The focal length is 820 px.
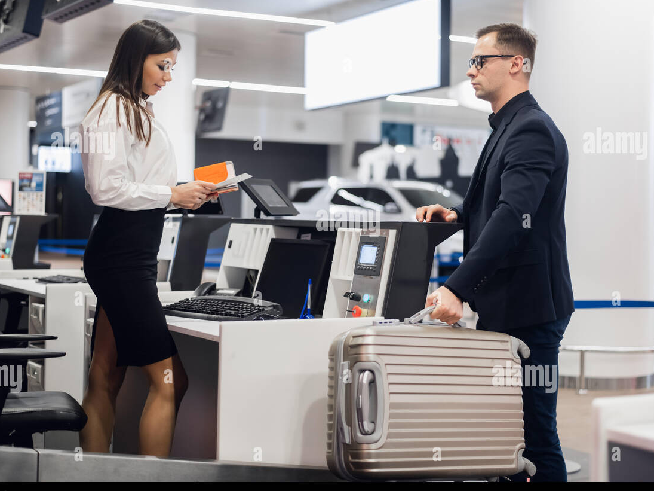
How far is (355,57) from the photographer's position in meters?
6.93

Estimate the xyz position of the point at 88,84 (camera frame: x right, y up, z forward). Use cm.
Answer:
(-322, 217, 1121)

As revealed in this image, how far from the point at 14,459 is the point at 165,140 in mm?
1005

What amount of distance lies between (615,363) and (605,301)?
2.10 feet

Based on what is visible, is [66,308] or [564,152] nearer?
[564,152]

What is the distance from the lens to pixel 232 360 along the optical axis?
7.05 feet

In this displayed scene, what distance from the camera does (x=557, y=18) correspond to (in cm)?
507

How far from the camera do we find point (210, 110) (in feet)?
38.9

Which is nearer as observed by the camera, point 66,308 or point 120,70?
point 120,70

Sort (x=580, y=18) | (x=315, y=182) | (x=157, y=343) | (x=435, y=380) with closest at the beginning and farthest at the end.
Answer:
(x=435, y=380)
(x=157, y=343)
(x=580, y=18)
(x=315, y=182)

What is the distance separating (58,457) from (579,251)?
3758mm

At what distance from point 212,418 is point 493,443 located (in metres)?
1.41

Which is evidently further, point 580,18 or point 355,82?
point 355,82

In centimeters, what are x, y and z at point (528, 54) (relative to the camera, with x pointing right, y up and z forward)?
(61, 58, 248)

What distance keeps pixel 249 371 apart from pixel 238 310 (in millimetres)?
459

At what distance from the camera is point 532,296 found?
2290 mm

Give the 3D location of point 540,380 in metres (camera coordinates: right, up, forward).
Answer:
(0.60, -0.37, 2.28)

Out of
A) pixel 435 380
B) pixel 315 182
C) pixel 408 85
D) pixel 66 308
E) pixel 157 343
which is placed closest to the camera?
pixel 435 380

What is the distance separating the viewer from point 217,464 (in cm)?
211

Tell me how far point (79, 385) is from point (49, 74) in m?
10.4

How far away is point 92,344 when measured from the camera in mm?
2713

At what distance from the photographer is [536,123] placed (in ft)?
7.60

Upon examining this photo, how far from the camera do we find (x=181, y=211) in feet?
12.0
